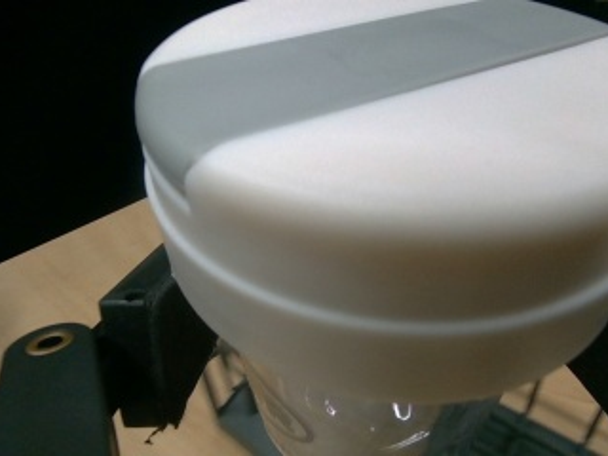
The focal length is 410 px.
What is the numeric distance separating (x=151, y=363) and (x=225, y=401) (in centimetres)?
22.0

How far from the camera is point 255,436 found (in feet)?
0.798

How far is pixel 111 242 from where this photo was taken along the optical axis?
0.468 metres

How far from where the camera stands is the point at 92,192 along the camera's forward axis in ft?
2.267

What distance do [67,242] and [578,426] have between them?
1.649 ft

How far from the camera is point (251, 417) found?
9.90 inches

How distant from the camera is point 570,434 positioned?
0.773ft

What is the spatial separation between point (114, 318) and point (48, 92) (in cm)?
66.0

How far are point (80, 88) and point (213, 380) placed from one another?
53.4 centimetres

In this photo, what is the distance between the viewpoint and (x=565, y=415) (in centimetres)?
24.5

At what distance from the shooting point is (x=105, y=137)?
0.678 meters

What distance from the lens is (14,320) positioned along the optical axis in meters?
0.379

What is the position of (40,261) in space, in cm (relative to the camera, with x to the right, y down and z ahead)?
(-27.4, 3.5, 45.1)

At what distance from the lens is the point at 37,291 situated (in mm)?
409

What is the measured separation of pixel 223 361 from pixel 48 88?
1.690 ft

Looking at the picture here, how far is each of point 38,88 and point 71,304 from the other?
368 millimetres

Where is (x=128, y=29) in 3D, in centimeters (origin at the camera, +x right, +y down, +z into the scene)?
(-26.6, -30.2, 64.5)

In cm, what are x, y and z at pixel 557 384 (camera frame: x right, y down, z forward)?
(17.0, 10.5, 26.2)
